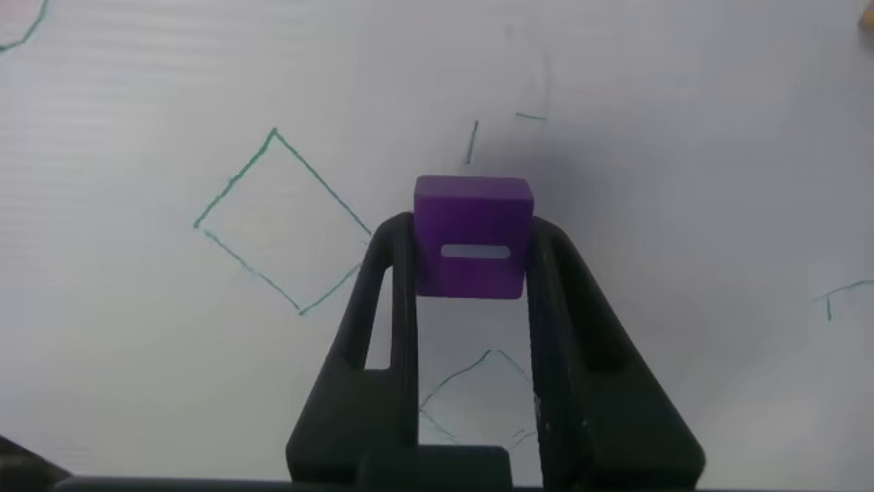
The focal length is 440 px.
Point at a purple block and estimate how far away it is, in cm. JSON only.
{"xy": [471, 211], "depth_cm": 10.9}
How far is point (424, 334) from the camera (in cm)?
17.1
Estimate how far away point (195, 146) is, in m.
0.14
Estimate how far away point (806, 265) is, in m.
0.16
